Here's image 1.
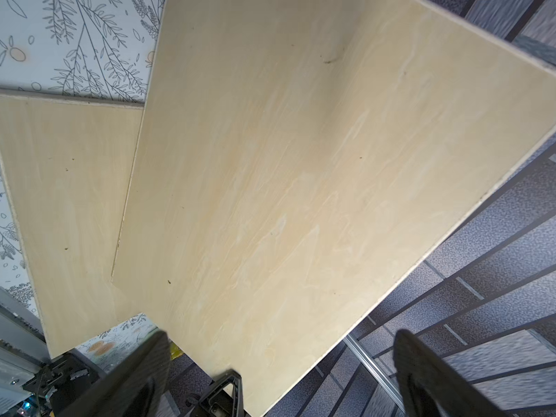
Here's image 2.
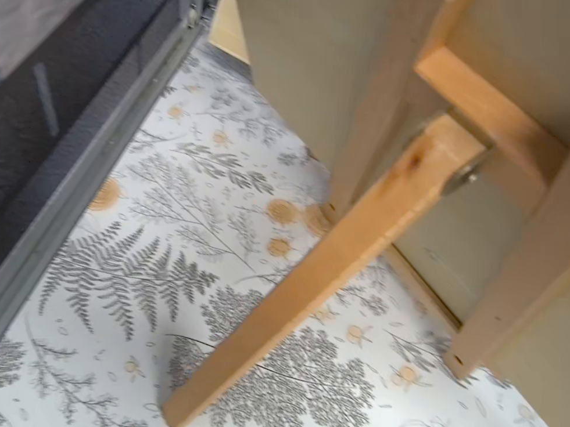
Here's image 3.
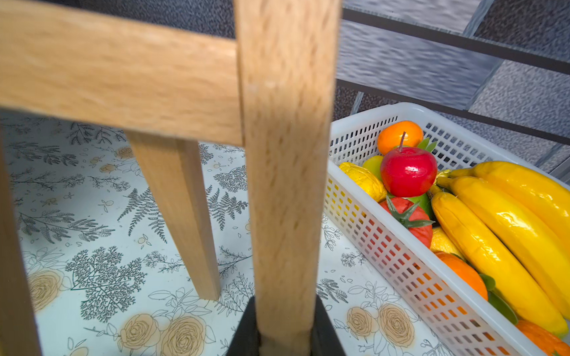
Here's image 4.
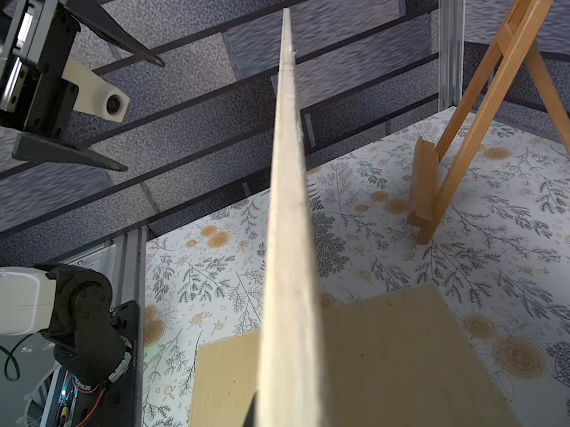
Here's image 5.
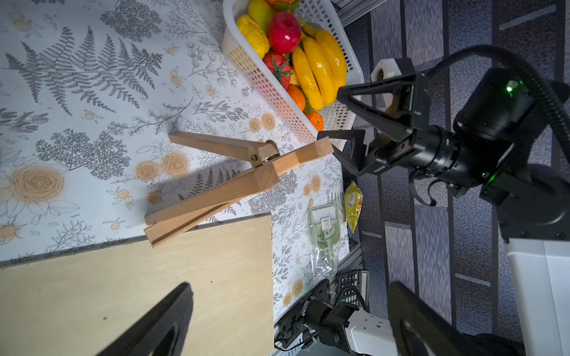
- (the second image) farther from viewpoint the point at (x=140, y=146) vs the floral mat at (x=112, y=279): the point at (x=140, y=146)
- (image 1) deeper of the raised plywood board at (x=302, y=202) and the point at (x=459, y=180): the raised plywood board at (x=302, y=202)
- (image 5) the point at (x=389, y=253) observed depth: 26.9 inches
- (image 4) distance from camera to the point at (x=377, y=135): 31.0 inches
